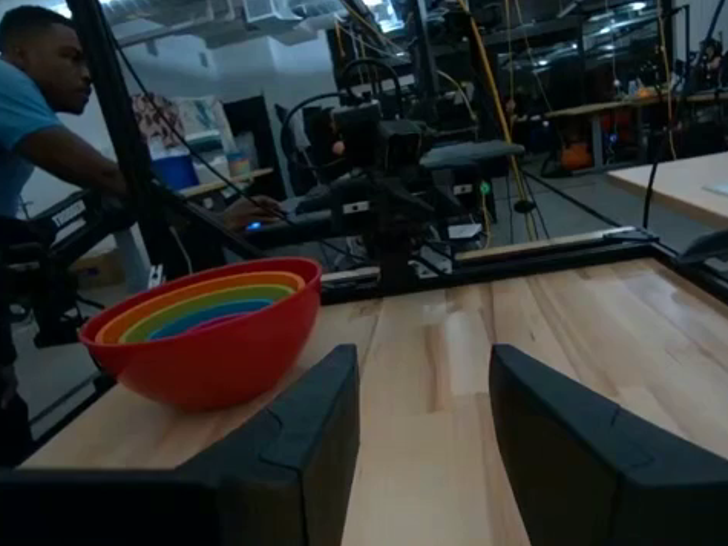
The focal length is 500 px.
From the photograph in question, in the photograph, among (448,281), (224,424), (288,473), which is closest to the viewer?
(288,473)

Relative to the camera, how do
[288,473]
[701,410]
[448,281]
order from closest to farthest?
[288,473] < [701,410] < [448,281]

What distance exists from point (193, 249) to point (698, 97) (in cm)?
473.5

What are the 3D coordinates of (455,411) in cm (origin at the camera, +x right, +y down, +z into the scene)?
(8.2, 12.4, 44.2)

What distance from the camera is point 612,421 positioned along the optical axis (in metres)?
0.069

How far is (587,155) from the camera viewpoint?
15.241 feet

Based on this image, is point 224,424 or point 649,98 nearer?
point 224,424

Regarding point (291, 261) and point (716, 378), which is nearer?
point (716, 378)

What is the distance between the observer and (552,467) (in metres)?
0.073

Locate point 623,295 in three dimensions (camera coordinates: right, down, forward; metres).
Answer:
(0.323, 0.028, 0.611)

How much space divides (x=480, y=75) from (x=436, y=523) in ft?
4.679

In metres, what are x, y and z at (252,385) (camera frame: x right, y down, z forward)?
(-0.116, 0.117, 0.518)

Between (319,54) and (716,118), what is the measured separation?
3.583m

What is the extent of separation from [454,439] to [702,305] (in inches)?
13.37

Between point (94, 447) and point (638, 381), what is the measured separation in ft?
1.754

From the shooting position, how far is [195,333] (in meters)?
0.457

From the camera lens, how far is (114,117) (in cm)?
76.9

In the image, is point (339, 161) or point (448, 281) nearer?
point (339, 161)

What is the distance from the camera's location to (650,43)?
4318 mm

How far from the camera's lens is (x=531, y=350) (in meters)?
0.521

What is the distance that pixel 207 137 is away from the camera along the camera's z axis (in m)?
4.244

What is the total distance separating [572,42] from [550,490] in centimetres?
517.5

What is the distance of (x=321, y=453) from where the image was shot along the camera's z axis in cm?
6.8
